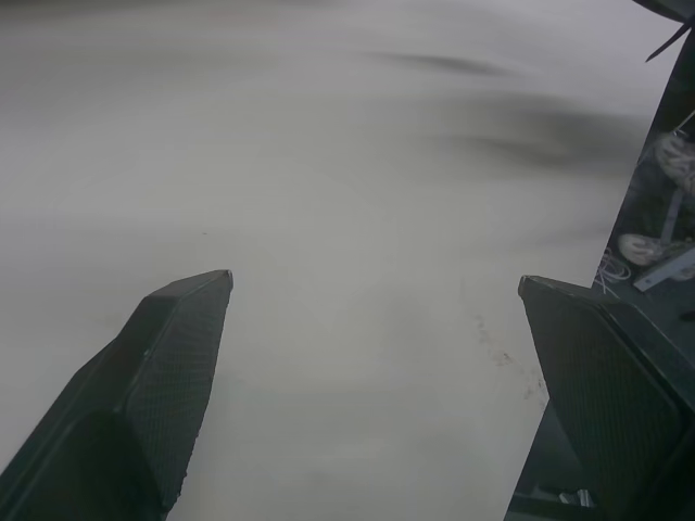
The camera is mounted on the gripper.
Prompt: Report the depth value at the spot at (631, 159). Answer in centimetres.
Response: 23.1 cm

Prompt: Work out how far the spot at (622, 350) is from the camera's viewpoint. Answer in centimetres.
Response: 6.6 cm

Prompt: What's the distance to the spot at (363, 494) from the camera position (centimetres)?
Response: 9.9 cm

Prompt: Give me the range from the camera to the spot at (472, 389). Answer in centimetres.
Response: 12.6 cm

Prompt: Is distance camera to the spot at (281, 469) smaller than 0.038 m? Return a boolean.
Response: False

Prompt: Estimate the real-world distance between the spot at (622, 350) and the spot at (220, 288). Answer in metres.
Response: 0.075 m

